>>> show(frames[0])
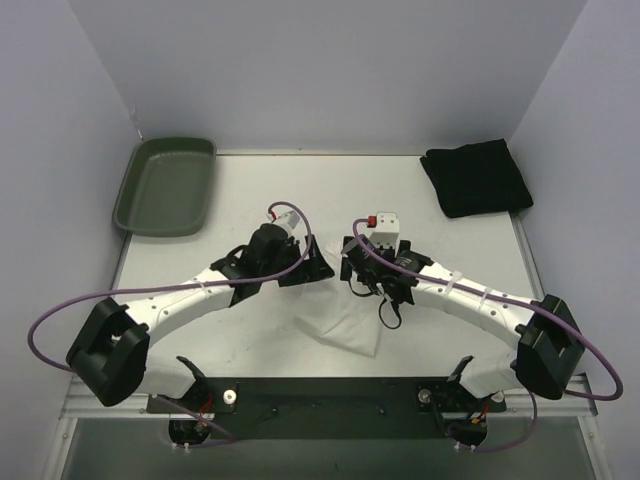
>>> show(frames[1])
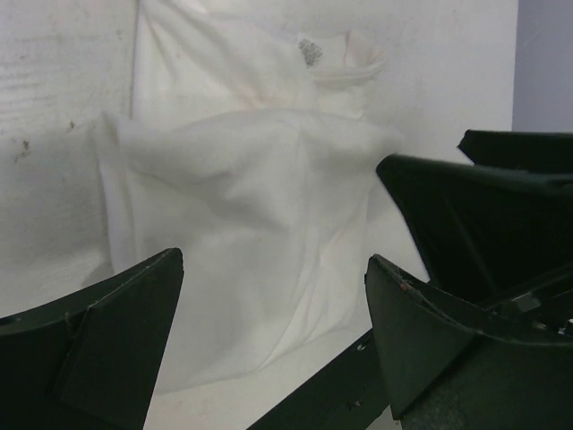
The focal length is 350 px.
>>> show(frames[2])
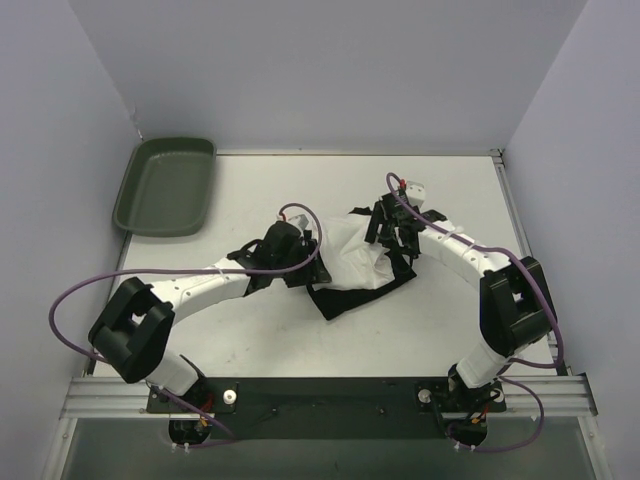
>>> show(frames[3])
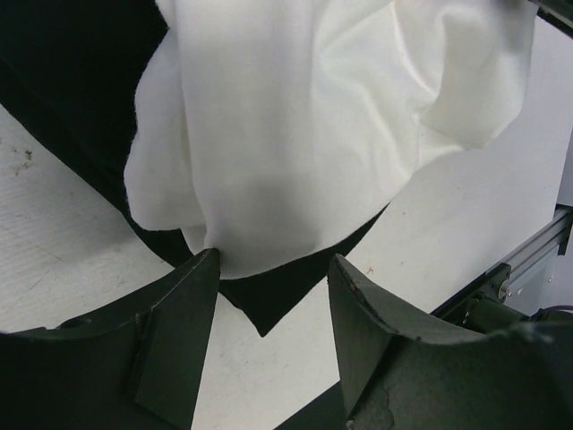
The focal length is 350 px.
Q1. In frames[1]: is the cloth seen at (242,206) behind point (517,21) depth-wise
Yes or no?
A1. No.

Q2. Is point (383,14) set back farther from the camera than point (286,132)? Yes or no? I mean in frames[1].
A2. Yes.

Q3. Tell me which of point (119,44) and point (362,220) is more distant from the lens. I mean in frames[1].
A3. point (362,220)

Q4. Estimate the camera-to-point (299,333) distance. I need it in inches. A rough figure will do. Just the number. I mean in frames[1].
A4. 11

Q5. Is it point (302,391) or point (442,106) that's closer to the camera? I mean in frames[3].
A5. point (442,106)

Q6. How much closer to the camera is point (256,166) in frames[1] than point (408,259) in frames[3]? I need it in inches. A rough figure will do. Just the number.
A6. 6

